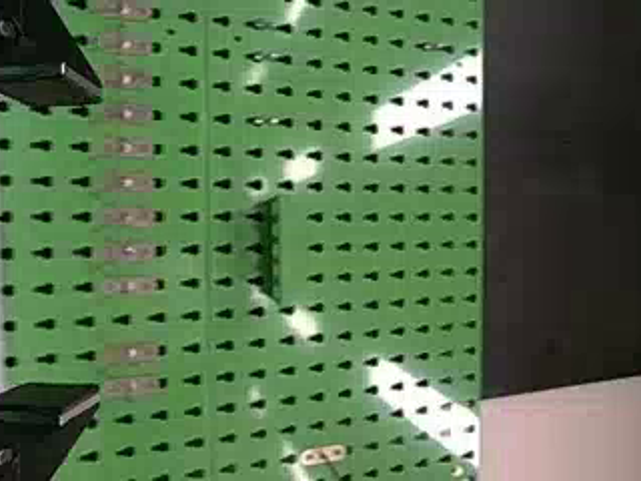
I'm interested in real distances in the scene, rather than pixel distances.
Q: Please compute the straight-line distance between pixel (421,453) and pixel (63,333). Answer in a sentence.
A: The actual distance between pixel (421,453) and pixel (63,333) is close to 62.9 centimeters.
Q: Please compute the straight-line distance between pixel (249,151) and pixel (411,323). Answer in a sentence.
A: The actual distance between pixel (249,151) and pixel (411,323) is close to 40.4 centimeters.
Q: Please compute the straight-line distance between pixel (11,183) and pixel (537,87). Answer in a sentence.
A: The actual distance between pixel (11,183) and pixel (537,87) is close to 97.9 centimeters.
